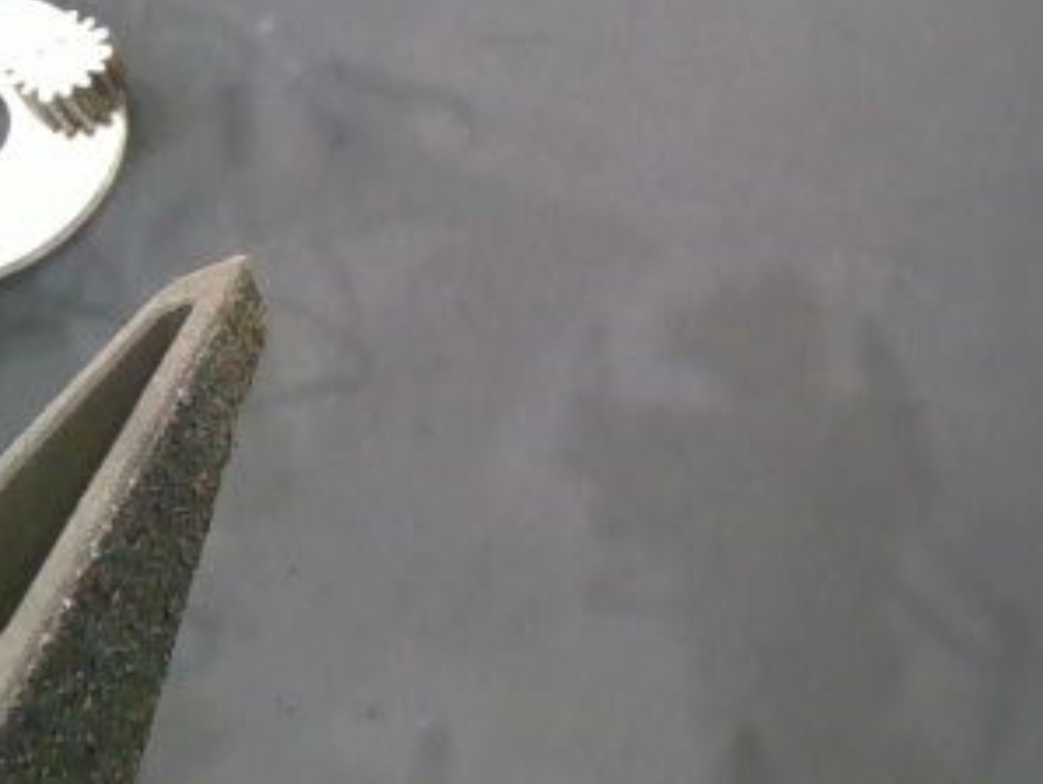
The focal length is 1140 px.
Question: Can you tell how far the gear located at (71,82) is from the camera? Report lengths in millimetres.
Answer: 448 mm, roughly.

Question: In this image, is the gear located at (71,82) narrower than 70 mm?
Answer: Yes

